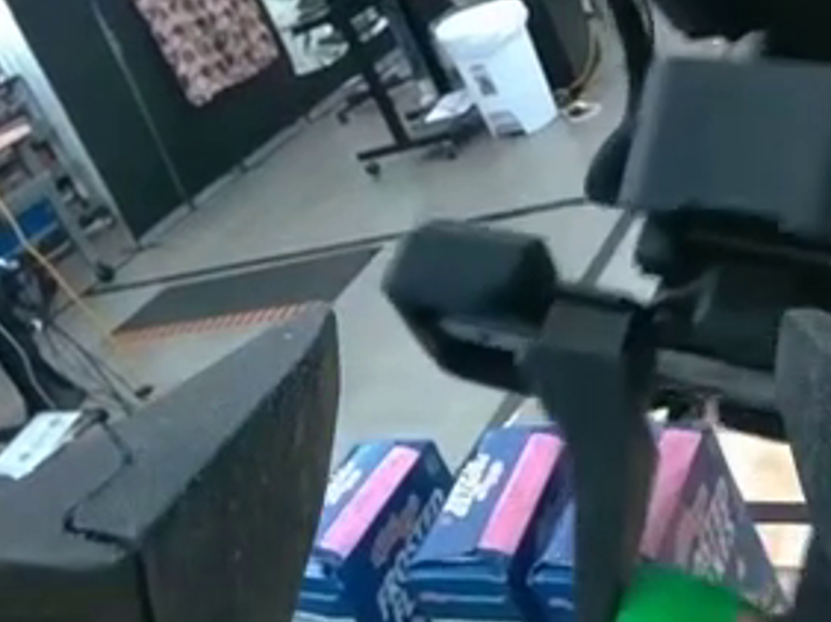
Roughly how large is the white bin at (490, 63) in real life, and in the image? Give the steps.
True size ≈ 64.7 cm
Edge pixels: (474, 4), (514, 133)
Size in the image = √((514 - 474)² + (133 - 4)²) = 135 px
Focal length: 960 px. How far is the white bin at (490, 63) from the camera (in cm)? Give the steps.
Distance = focal length · true size / size in the image = 960 · 64.7 / 135 = 460.1 cm
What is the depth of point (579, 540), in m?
0.214
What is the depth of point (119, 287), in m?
5.095
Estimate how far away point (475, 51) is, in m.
4.486
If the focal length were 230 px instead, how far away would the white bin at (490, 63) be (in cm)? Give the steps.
Distance = focal length · true size / size in the image = 230 · 64.7 / 135 = 110.2 cm
